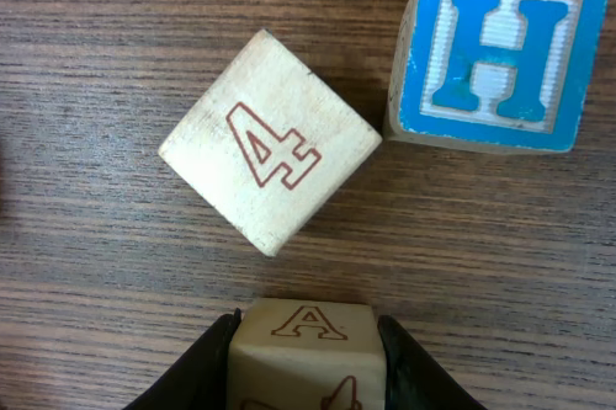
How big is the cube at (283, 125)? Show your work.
Actual span ≈ 3.0 cm
Opposite edges: (211, 203), (323, 83)
Span in pixels = sqrt((323 - 211)^2 + (203 - 83)^2) = 164 px
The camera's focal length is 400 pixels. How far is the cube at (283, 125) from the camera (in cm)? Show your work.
Distance = focal length * actual span / span in pixels = 400 * 3.0 / 164 = 7.3 cm
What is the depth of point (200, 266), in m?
0.107
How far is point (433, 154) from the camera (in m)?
0.100
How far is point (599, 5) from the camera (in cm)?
6.5
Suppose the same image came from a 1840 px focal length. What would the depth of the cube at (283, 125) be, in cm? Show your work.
Distance = focal length * actual span / span in pixels = 1840 * 3.0 / 164 = 33.7 cm
